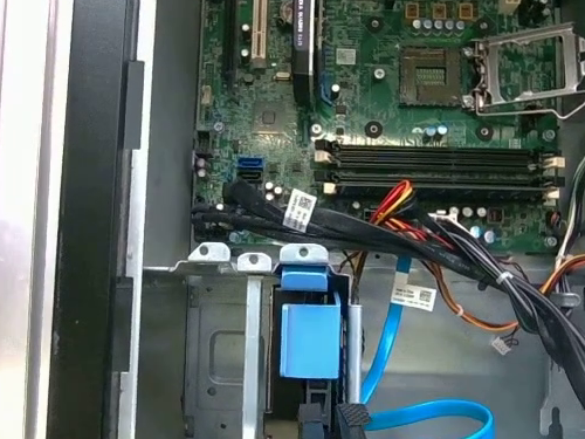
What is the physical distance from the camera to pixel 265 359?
172mm

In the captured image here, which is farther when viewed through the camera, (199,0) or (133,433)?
(199,0)

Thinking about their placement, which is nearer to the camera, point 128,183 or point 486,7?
point 128,183

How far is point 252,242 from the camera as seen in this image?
317mm

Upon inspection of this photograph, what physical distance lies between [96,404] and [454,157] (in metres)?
0.254

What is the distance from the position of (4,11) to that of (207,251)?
0.316 metres

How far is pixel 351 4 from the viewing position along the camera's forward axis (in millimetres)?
333

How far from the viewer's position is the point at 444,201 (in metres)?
0.307

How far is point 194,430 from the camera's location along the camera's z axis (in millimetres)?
308

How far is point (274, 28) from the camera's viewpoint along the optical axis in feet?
1.072

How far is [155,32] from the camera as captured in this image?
17.4cm

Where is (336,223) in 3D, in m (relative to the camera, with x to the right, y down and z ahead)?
(0.022, 0.002, 0.237)

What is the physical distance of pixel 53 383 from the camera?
0.487 ft

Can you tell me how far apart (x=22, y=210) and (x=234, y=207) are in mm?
169

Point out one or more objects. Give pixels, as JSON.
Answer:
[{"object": "blue cable", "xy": [414, 412]}]

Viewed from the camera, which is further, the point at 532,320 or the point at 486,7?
the point at 486,7

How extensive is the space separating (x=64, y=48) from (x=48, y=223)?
0.132 metres

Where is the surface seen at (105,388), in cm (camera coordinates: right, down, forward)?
(-6.1, 5.5, 15.0)
